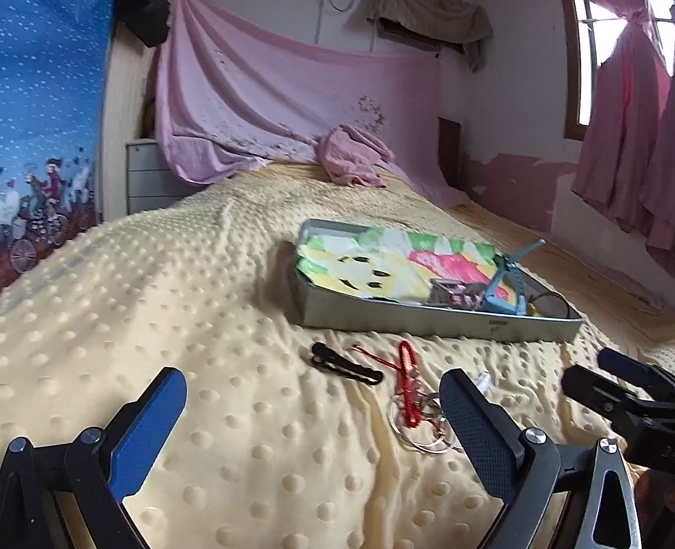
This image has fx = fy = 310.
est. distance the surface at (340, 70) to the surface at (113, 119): 125.7 centimeters
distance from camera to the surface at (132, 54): 87.9 centimeters
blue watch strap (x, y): not found
